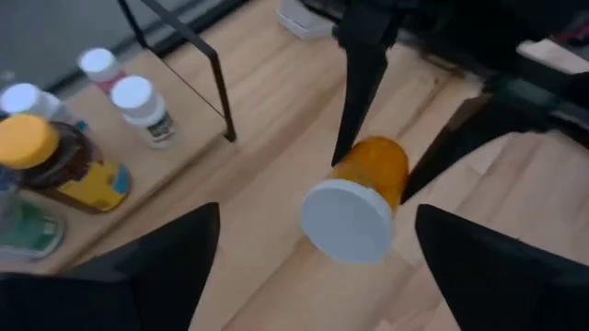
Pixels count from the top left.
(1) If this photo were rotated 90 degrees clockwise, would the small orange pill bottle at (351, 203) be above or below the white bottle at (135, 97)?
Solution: Below.
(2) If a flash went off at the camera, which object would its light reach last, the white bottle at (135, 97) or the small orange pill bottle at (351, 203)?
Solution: The white bottle.
